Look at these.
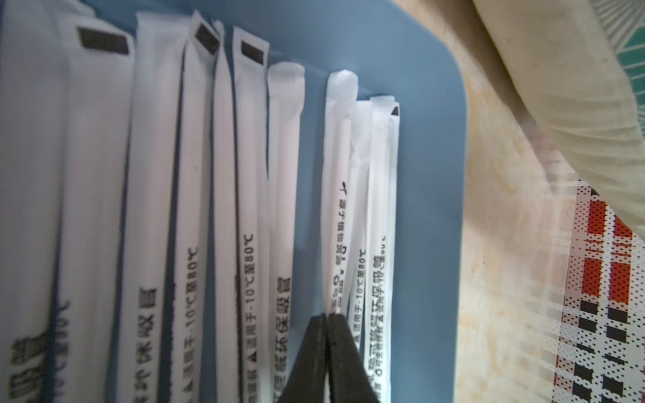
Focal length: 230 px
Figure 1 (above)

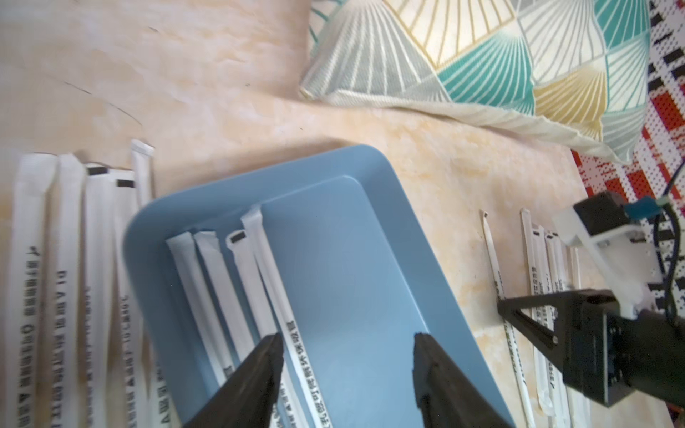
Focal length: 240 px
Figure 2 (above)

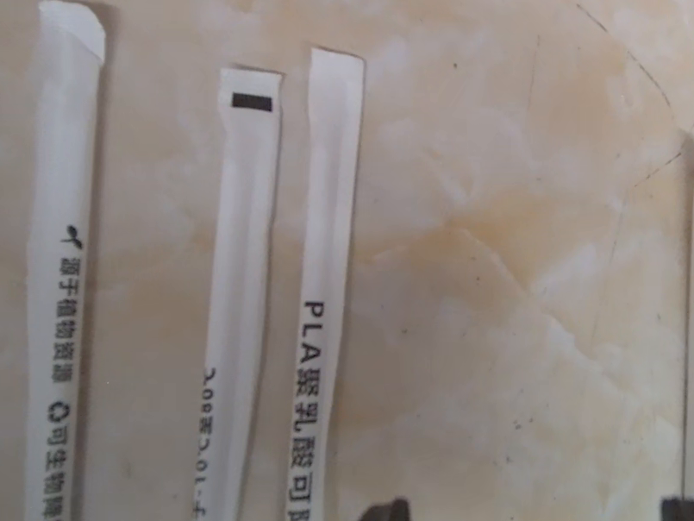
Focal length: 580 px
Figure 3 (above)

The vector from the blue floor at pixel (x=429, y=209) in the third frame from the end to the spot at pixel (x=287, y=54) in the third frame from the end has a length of one hundred two millimetres.
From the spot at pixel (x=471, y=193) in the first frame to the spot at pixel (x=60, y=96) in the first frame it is two hundred forty-eight millimetres.
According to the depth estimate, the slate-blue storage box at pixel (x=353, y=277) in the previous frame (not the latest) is two hundred five millimetres from the camera.
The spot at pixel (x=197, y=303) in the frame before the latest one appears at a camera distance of one hundred fifty-three millimetres.
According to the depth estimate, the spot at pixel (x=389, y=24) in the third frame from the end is eighty-eight millimetres from the camera.
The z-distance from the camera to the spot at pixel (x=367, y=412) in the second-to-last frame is one hundred seventy-nine millimetres.
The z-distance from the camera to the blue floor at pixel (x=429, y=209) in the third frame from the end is one hundred twenty-six millimetres.
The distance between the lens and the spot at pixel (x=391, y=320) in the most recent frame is one hundred sixty-six millimetres.
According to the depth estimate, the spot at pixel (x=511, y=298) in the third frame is one hundred sixty-seven millimetres from the camera.
